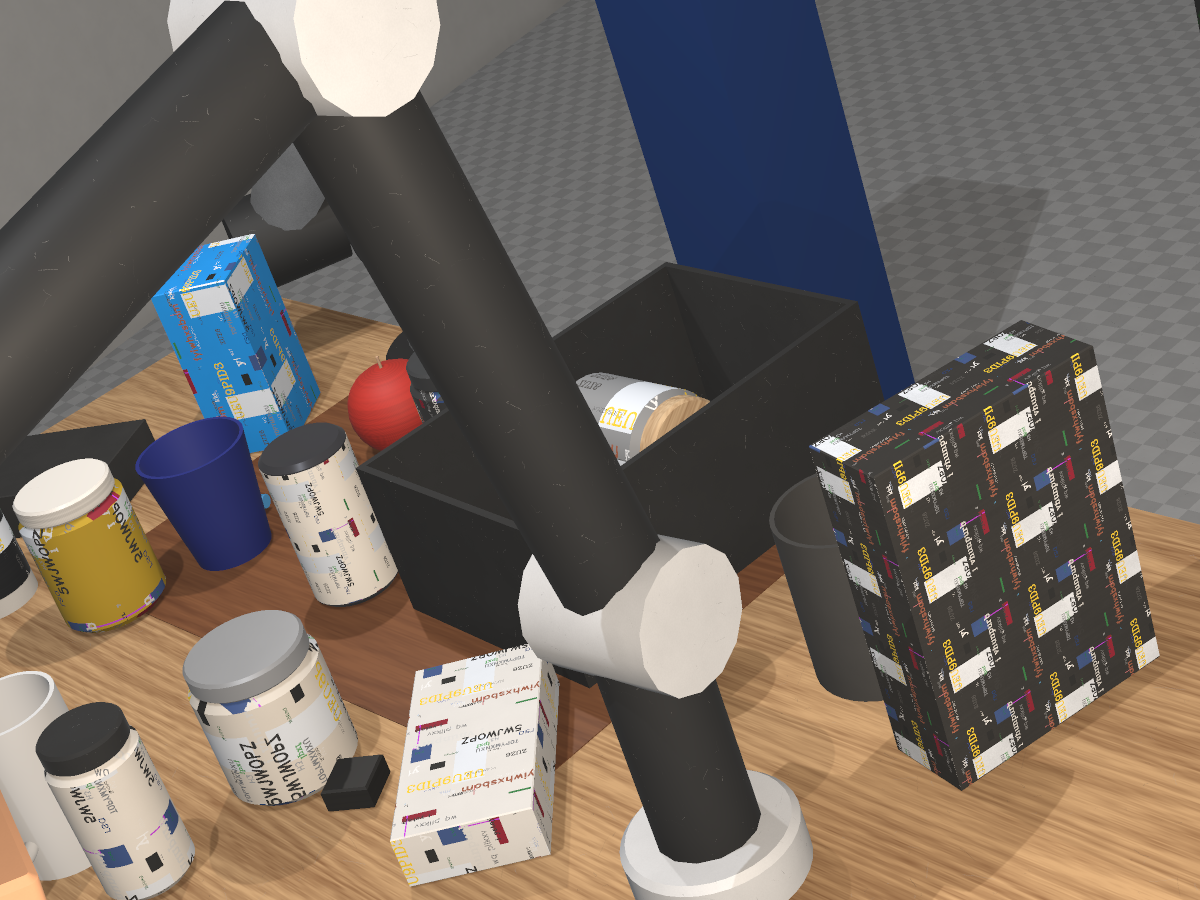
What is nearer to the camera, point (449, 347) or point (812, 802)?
point (449, 347)

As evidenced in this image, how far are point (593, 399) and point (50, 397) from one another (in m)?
0.707

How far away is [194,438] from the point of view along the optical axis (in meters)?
1.691

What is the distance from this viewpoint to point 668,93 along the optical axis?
2.809 metres

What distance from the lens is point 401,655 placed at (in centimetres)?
148.6

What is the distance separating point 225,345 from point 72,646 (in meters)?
0.290

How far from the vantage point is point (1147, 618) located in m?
1.226

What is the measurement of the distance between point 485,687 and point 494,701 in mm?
19

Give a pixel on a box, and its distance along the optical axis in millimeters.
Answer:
(989, 549), 1150 millimeters

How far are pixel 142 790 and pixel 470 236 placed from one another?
0.509 meters

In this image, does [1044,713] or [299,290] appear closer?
[1044,713]

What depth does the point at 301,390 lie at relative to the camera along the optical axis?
6.097 ft

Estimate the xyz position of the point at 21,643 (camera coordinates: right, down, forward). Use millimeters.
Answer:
(-446, 149, 1667)

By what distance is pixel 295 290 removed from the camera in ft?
14.819

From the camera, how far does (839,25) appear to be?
4.914 meters

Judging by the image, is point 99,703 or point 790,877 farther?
point 99,703

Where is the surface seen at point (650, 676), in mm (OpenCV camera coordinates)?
(25, 111, 1061)

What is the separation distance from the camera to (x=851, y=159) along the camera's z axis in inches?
113.84
